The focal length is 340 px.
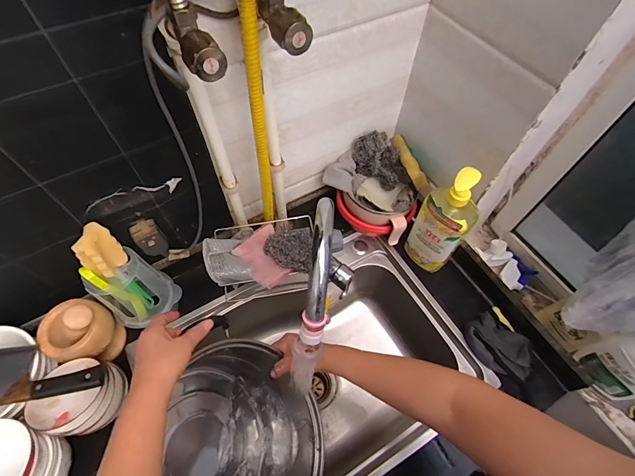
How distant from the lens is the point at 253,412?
611 mm

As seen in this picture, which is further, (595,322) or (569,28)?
(595,322)

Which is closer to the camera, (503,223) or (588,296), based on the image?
(588,296)

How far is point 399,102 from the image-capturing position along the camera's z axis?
2.335 feet

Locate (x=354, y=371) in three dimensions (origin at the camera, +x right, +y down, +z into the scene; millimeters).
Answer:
(52, 187, 480)

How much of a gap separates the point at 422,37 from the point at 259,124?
1.154 ft

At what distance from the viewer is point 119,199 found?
1.724 ft

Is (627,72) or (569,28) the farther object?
(627,72)

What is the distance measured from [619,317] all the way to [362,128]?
534mm

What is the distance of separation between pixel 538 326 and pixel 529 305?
93 mm

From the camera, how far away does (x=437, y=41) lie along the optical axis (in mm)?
578

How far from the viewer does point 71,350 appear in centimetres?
55.7

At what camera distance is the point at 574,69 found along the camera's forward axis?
0.418 meters

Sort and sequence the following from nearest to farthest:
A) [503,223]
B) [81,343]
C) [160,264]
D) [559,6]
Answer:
[559,6] < [81,343] < [160,264] < [503,223]

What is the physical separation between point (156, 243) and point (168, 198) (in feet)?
0.263

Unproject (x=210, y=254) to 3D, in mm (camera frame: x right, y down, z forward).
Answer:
(-178, 27, 571)

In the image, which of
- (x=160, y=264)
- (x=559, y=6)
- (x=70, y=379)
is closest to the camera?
(x=559, y=6)

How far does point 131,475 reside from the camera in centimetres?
27.1

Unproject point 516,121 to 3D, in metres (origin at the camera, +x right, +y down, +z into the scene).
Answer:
(0.300, -0.176, 0.517)

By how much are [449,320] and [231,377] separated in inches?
17.11

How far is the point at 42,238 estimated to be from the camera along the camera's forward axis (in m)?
0.538

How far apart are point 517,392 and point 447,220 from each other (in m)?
0.346

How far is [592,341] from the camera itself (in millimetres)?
595
